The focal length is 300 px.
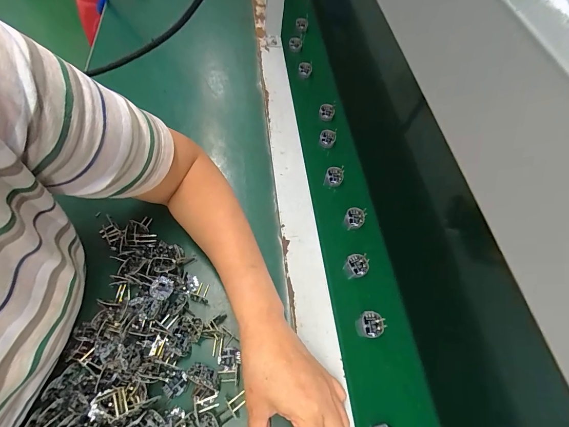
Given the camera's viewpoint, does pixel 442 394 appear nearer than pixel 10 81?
No

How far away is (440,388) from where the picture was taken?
55.2 centimetres

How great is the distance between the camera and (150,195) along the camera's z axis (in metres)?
0.341

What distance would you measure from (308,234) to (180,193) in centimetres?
16.6

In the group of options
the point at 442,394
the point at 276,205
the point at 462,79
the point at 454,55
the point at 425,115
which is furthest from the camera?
the point at 425,115

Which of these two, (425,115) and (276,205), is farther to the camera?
(425,115)

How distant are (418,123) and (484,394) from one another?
2.067 ft

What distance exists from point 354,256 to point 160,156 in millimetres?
262

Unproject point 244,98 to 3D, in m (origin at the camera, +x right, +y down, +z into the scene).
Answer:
(-0.070, -0.203, 0.530)

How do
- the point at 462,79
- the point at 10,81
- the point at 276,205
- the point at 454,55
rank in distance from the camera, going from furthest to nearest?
the point at 276,205
the point at 462,79
the point at 454,55
the point at 10,81

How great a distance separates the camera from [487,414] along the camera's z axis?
1.660 ft

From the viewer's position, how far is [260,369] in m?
0.262

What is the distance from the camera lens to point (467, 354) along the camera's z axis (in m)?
0.532

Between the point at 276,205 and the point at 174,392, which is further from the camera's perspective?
the point at 276,205

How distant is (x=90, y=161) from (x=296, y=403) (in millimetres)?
259

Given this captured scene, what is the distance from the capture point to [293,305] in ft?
1.158

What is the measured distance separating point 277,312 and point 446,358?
0.428 meters

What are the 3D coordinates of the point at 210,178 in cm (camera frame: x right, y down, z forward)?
(-8.7, -4.2, 35.4)

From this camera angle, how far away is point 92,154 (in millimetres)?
238

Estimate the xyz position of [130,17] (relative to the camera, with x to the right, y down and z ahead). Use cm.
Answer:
(-44.7, -57.0, 87.2)

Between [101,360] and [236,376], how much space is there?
0.433ft

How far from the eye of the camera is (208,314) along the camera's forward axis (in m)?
0.349

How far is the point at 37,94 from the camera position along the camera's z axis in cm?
19.6
